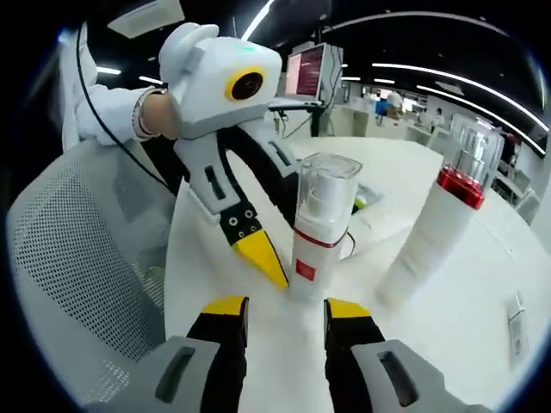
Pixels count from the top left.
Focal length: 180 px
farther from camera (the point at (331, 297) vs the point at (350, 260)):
The point at (350, 260).
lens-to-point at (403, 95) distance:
360.0 centimeters.
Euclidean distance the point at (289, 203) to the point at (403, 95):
593.7 centimeters.
